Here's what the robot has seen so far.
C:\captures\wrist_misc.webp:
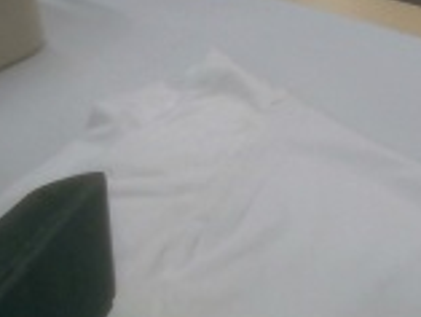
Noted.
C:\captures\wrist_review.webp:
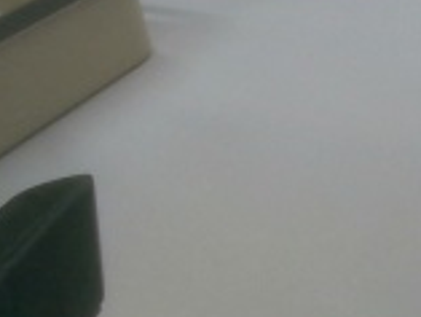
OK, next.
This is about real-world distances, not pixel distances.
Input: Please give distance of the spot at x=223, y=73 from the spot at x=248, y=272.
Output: About 208mm
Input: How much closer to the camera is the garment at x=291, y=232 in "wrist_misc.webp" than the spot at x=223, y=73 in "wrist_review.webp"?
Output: 152mm
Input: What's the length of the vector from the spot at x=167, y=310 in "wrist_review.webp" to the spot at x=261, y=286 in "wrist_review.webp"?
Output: About 45mm
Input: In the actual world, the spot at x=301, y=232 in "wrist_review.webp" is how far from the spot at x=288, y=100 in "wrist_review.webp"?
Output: About 129mm
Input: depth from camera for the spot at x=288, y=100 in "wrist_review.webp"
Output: About 394mm
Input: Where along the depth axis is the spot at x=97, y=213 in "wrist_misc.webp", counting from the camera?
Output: About 95mm
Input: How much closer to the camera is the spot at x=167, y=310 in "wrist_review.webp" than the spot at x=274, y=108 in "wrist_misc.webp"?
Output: 109mm
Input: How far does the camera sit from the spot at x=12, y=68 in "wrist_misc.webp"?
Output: About 456mm
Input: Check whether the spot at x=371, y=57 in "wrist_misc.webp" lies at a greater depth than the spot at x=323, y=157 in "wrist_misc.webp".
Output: Yep
